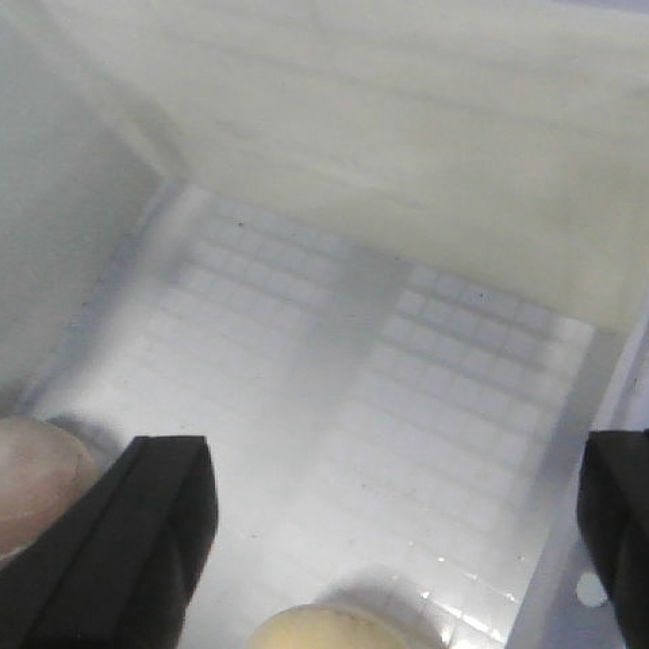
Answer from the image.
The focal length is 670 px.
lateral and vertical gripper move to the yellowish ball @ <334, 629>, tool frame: left by 0.02 m and down by 0.15 m
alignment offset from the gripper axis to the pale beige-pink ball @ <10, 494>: left by 0.18 m and down by 0.13 m
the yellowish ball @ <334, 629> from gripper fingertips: 0.18 m
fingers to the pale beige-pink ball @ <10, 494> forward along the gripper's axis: 0.17 m
